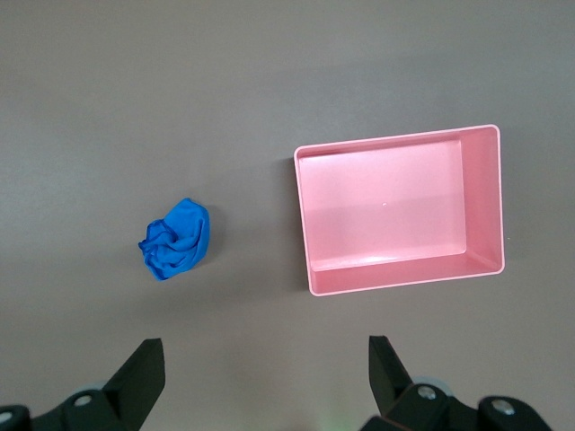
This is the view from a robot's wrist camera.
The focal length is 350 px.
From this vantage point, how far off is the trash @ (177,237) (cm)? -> 61.8 cm
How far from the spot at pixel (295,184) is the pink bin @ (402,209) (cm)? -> 20.3 cm
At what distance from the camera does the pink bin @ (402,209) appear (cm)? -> 64.4 cm
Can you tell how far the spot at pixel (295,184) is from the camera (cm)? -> 63.9 cm
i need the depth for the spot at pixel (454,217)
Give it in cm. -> 64.8 cm
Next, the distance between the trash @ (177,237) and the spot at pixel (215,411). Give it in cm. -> 37.2 cm
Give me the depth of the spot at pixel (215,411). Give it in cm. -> 70.0 cm
